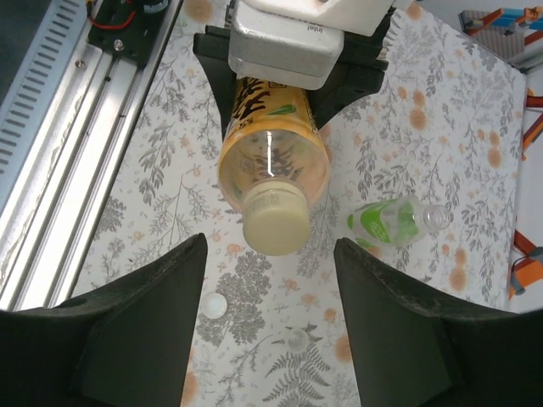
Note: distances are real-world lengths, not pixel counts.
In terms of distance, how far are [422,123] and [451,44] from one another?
7.84 inches

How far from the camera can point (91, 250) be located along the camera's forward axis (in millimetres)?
380

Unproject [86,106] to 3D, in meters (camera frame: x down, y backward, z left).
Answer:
(-0.115, -0.397, 0.224)

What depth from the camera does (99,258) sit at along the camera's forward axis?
1.256 feet

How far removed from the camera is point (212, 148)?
449 mm

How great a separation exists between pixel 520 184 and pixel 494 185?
3.75 inches

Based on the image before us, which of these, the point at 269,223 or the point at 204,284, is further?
the point at 204,284

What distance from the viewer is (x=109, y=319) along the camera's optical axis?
0.211 ft

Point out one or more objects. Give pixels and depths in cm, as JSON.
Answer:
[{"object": "pale yellow cap", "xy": [276, 222], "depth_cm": 15.0}, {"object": "green-tinted bottle", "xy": [386, 222], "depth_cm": 41.5}, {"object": "aluminium rail", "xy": [76, 127], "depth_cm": 39.0}, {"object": "white cap", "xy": [215, 306], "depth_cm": 42.2}]

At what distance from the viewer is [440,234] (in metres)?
0.585

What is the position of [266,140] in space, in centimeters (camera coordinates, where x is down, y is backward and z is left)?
(-3.1, -16.8, 0.3)

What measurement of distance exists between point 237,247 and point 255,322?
10.3 centimetres

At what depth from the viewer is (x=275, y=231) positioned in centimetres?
15.3

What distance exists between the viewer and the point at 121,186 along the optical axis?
40.1cm

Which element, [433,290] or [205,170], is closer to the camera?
[433,290]

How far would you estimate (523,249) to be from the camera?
2.192 feet

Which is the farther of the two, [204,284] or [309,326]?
[309,326]

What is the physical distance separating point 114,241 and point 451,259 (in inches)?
21.36
